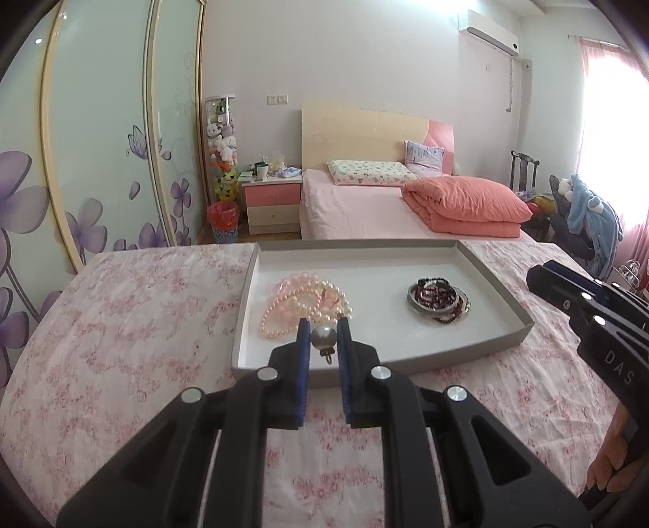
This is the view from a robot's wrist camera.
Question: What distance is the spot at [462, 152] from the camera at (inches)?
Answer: 85.9

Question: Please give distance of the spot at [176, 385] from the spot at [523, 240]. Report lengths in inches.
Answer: 67.0

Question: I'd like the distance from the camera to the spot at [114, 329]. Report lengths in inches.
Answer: 9.0

